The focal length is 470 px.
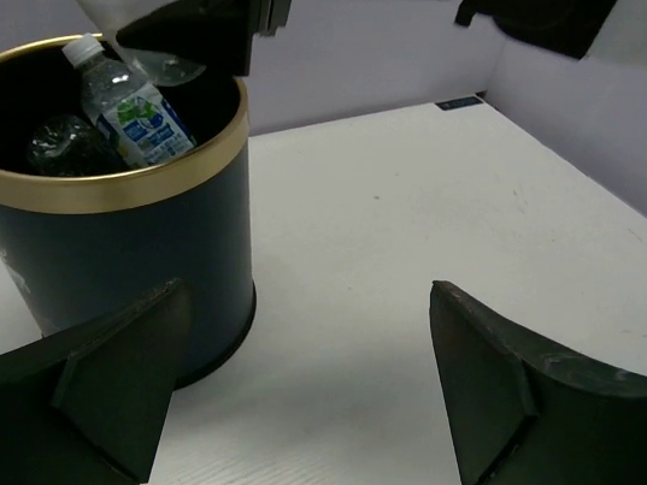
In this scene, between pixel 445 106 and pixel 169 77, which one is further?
pixel 445 106

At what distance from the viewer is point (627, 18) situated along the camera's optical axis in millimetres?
239

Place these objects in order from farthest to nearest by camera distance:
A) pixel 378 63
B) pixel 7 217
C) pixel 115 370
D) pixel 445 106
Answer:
pixel 445 106, pixel 378 63, pixel 7 217, pixel 115 370

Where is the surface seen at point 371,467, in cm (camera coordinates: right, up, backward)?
(4.5, -21.1, -44.2)

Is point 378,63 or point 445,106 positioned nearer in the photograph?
point 378,63

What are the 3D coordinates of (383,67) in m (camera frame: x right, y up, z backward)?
(0.109, 0.316, -0.852)

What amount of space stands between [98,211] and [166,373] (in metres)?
0.21

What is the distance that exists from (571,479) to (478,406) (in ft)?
0.12

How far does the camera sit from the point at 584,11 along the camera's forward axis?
0.790 feet

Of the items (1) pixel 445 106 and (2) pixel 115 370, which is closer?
(2) pixel 115 370

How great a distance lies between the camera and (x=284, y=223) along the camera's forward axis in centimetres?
66.3

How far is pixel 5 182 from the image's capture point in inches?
11.29

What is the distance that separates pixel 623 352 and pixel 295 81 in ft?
2.00

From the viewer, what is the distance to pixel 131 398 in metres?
0.11

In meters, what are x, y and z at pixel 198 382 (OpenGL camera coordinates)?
(-0.129, -0.143, -0.485)

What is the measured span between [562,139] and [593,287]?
392mm

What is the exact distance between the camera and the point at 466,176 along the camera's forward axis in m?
0.79

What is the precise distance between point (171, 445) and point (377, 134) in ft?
2.01

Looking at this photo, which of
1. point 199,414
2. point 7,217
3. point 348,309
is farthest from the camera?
point 348,309

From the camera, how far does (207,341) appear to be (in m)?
0.46

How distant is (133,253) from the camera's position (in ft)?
1.11

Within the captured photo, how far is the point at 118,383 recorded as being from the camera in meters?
0.10

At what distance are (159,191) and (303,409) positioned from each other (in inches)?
10.76
